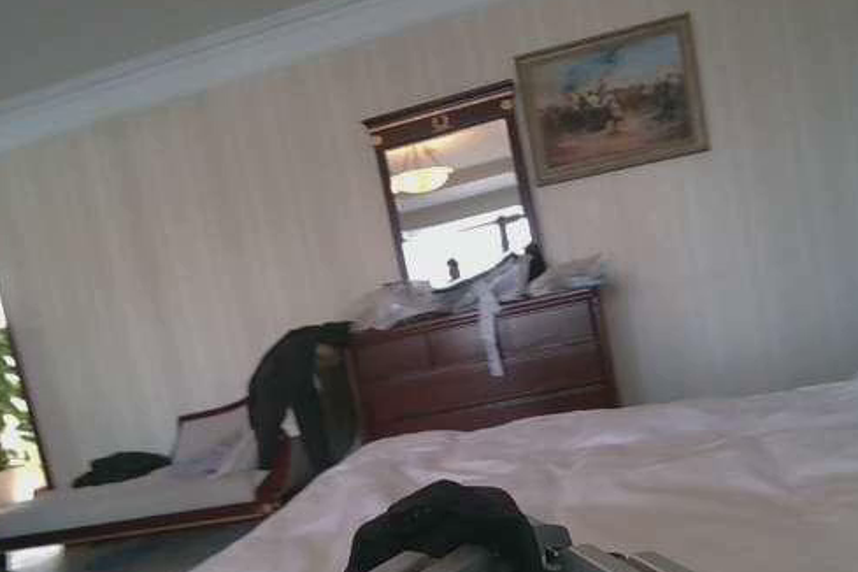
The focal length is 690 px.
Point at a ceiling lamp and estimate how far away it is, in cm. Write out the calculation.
Location: (423, 176)
Edges: (406, 192), (434, 156)
Size in the image = √((434 − 406)² + (192 − 156)²) = 46 px
Real size ≈ 21.8 cm
Distance from the camera = focal length × real size ÷ size in the image = 690 × 21.8 ÷ 46 = 327.0 cm
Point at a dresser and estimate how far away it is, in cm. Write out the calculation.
Location: (420, 374)
Edges: (355, 387), (608, 346)
Size in the image = √((608 − 355)² + (387 − 346)²) = 256 px
Real size ≈ 113.3 cm
Distance from the camera = focal length × real size ÷ size in the image = 690 × 113.3 ÷ 256 = 305.4 cm
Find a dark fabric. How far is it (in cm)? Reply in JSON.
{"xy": [283, 386], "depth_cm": 277.8}
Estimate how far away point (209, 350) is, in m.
3.700
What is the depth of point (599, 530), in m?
0.761
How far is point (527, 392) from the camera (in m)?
2.924
